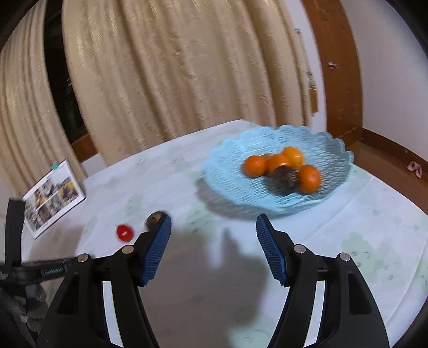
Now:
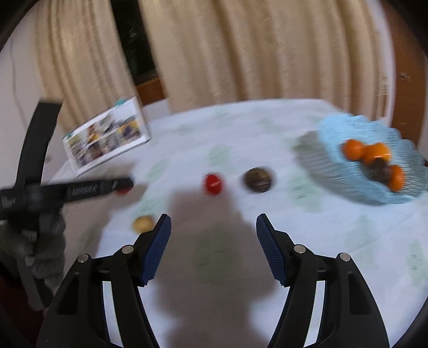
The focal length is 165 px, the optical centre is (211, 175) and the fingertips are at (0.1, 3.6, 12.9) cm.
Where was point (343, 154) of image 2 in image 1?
[243, 174]
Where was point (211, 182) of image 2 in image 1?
[121, 233]
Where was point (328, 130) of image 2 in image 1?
[224, 156]
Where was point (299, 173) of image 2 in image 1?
[198, 207]
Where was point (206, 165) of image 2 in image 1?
[123, 216]
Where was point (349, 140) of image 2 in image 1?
[249, 158]
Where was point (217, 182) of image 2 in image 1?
[125, 232]
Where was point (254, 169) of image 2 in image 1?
[153, 213]
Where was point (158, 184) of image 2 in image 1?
[91, 239]
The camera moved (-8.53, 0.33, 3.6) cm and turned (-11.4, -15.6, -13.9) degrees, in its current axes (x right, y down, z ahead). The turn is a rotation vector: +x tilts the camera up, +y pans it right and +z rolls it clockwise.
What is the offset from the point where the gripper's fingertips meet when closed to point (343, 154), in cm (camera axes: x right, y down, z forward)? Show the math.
Match in image 1: (243, 174)
Lens distortion: too large to triangulate
Depth by eye ≈ 20.3 cm
Right of the camera ≈ 21.3 cm
Down from the camera ≈ -3.5 cm
Offset = (right, down, depth) - fingertips = (21.3, -3.5, 20.3) - (0.1, 3.6, 12.9) = (21.2, -7.1, 7.4) cm
Would closing now pinch that exact spot? no
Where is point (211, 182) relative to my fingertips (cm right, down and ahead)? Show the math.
Match in image 1: (121, 233)
Lens distortion: too large to triangulate
Depth by eye ≈ 21.6 cm
Right of the camera = (x - centre x) * depth / focal length = (211 - 211) * 21.6 / 165 = 0.0 cm
Down from the camera = (y - centre y) * depth / focal length = (182 - 175) * 21.6 / 165 = 0.9 cm
Offset = (right, down, depth) - fingertips = (0.0, 0.9, 21.6) - (0.1, 3.6, 12.9) = (-0.1, -2.7, 8.7) cm
Would closing now pinch that exact spot? no
